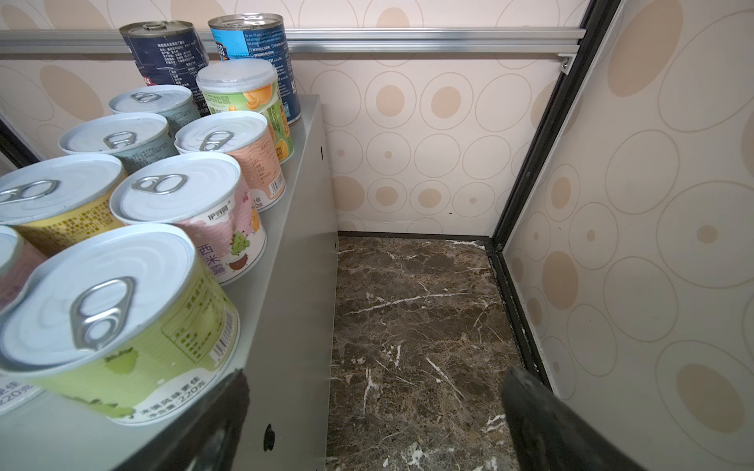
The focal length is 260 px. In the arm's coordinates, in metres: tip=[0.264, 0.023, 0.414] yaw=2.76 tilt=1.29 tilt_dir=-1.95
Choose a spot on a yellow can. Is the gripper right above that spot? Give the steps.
Yellow can: pixel (66, 197)
Spot straight below the gripper: (374, 385)
Offset right in the image ≈ -0.187 m
Offset up in the image ≈ 0.099 m
Image right, in the arm's axes = (cos(yaw), sin(yaw)) = (cos(2.76), sin(2.76)) = (-0.928, 0.372)
Image up, in the arm's axes = (-sin(yaw), cos(yaw)) = (-0.372, -0.928)
Move = offset right · image right + offset up · image up = -0.187 · (-0.928, 0.372) + 0.099 · (-0.372, -0.928) = (0.137, -0.161) m
New position = tip + move = (0.264, 0.023) + (0.137, -0.161) = (0.401, -0.138) m
Distance to move = √(0.137² + (-0.161)²) = 0.211 m
Lined up (within 0.02 m)? 0.211 ≥ 0.02, so no
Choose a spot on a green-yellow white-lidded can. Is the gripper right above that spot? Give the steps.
Green-yellow white-lidded can: pixel (119, 324)
Spot straight below the gripper: (374, 385)
Offset right in the image ≈ -0.101 m
Offset up in the image ≈ 0.020 m
Image right, in the arm's axes = (cos(yaw), sin(yaw)) = (cos(2.76), sin(2.76)) = (-0.928, 0.372)
Image up, in the arm's axes = (-sin(yaw), cos(yaw)) = (-0.372, -0.928)
Move = offset right · image right + offset up · image up = -0.101 · (-0.928, 0.372) + 0.020 · (-0.372, -0.928) = (0.086, -0.056) m
New position = tip + move = (0.264, 0.023) + (0.086, -0.056) = (0.350, -0.033) m
Distance to move = √(0.086² + (-0.056)²) = 0.103 m
Lined up (within 0.02 m)? 0.103 ≥ 0.02, so no
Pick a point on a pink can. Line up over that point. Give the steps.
Pink can: pixel (189, 192)
Spot straight below the gripper: (374, 385)
Offset right in the image ≈ -0.115 m
Offset up in the image ≈ 0.105 m
Image right, in the arm's axes = (cos(yaw), sin(yaw)) = (cos(2.76), sin(2.76)) = (-0.928, 0.372)
Image up, in the arm's axes = (-sin(yaw), cos(yaw)) = (-0.372, -0.928)
Move = offset right · image right + offset up · image up = -0.115 · (-0.928, 0.372) + 0.105 · (-0.372, -0.928) = (0.068, -0.140) m
New position = tip + move = (0.264, 0.023) + (0.068, -0.140) = (0.332, -0.117) m
Distance to move = √(0.068² + (-0.140)²) = 0.156 m
Lined up to begin with (within 0.02 m)? 0.156 ≥ 0.02, so no
